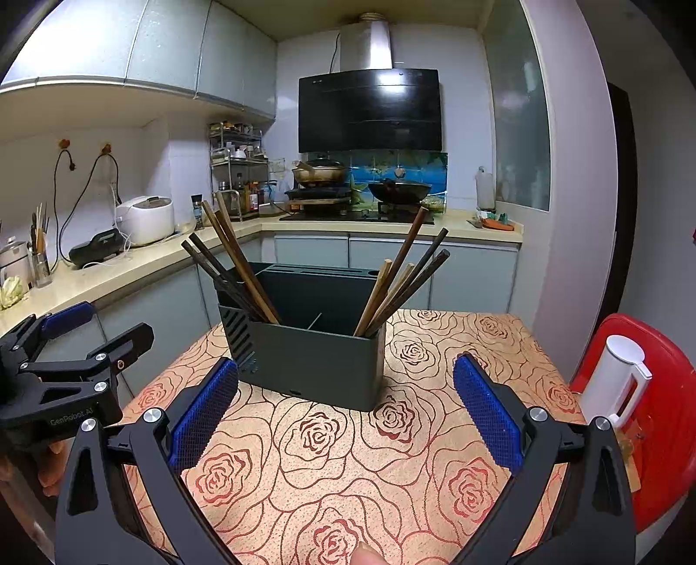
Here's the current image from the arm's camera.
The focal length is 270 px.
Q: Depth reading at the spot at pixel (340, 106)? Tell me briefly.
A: 131.7 cm.
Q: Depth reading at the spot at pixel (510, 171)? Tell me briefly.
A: It's roughly 106.2 cm from the lens.
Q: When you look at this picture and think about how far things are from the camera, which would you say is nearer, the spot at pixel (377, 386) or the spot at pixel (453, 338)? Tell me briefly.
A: That would be the spot at pixel (377, 386).
